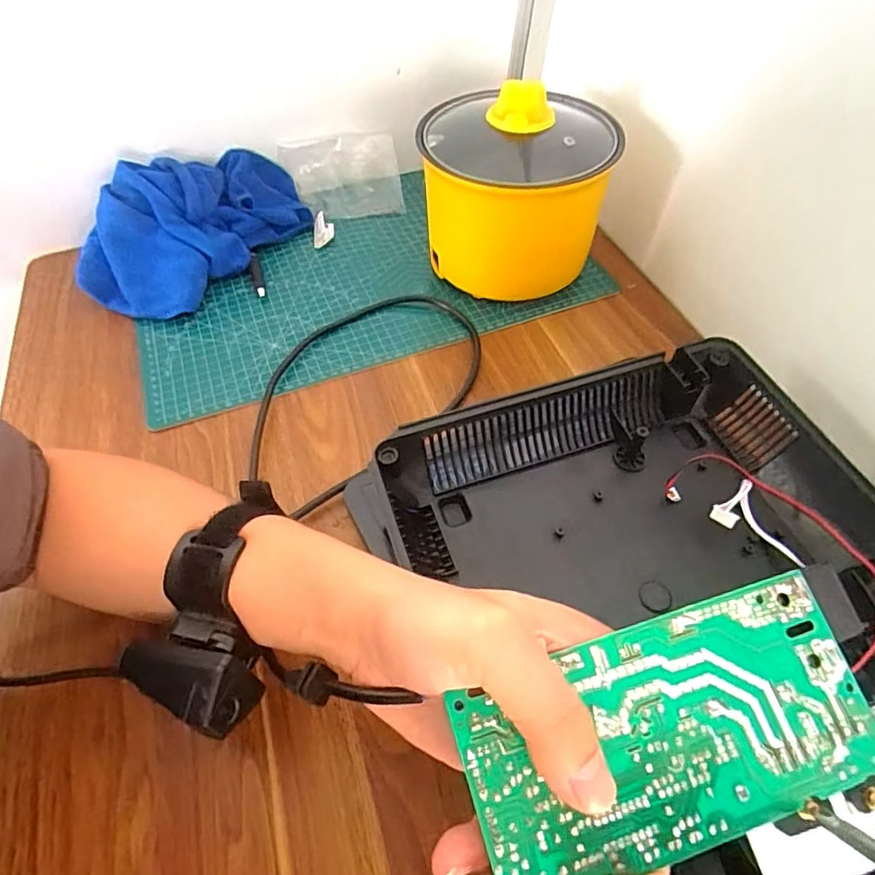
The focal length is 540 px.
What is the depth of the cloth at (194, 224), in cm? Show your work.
Edges: (89, 230), (307, 230)
Actual span ≈ 21.9 cm
Span in pixels = 307 - 89 = 218 px
Depth = focal length * actual span / span in pixels = 540 * 21.9 / 218 = 54.2 cm
